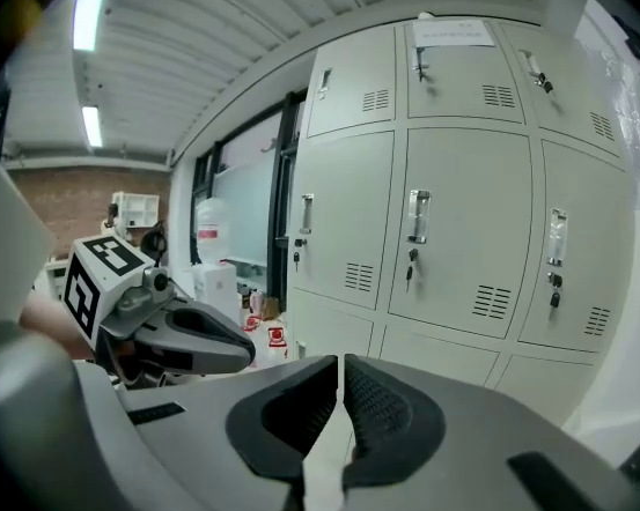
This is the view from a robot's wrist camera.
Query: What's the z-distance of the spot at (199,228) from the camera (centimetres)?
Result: It's roughly 136.6 cm from the lens.
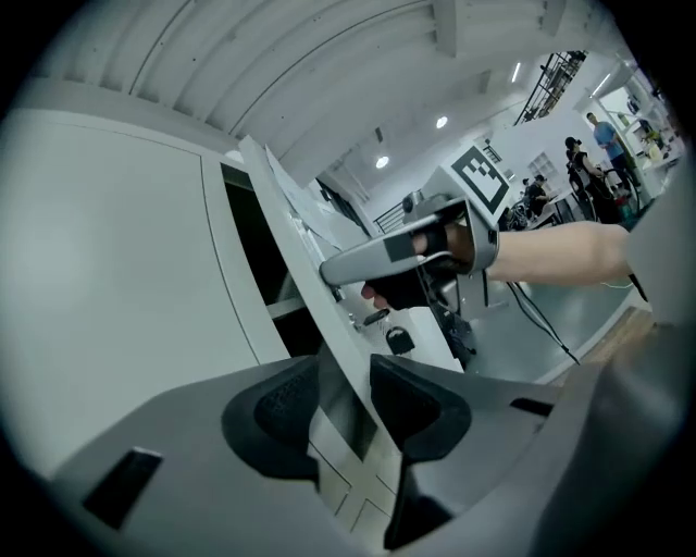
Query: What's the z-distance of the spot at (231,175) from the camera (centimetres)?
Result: It's roughly 20.1 cm from the lens.
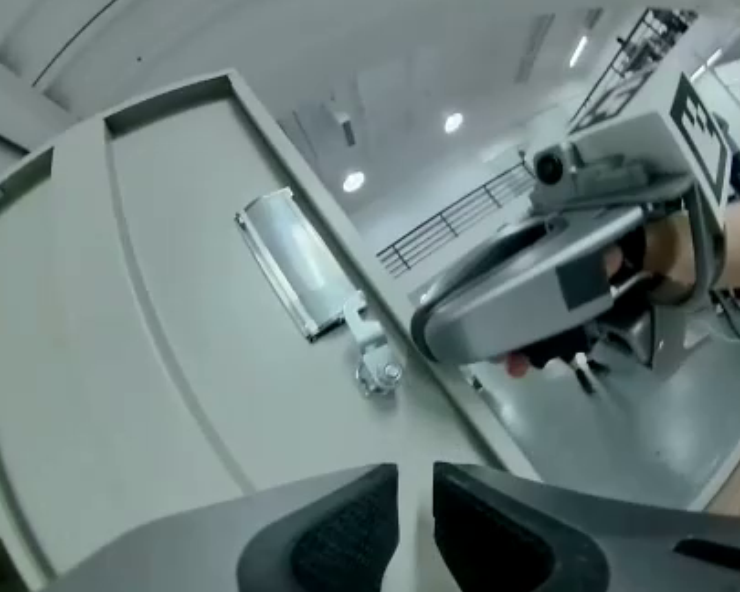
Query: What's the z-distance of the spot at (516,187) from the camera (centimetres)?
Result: It's roughly 606.8 cm from the lens.
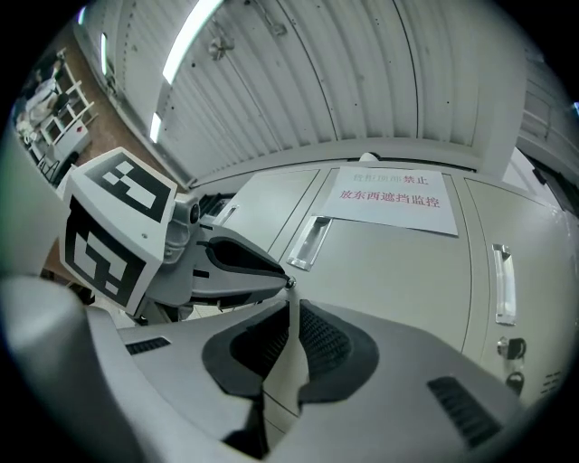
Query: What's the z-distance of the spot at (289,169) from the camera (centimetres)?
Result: It's roughly 40.0 cm from the lens.
